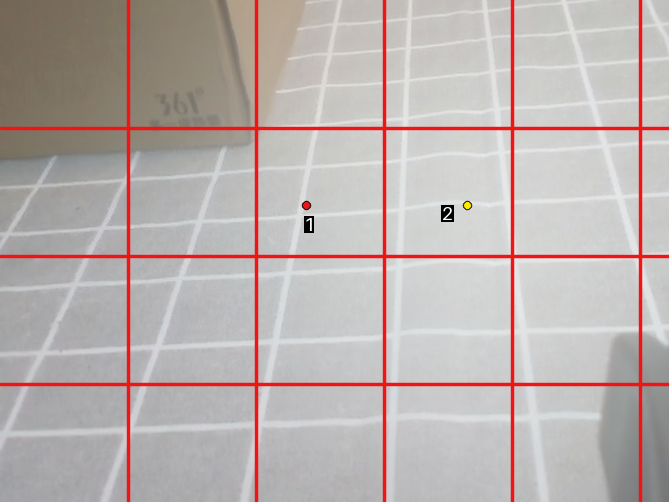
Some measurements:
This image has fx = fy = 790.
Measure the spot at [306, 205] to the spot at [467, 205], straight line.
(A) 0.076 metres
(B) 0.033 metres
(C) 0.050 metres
(A)
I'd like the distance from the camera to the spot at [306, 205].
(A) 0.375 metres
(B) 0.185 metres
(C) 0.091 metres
(A)
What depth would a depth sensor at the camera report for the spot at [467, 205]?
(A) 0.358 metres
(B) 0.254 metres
(A)
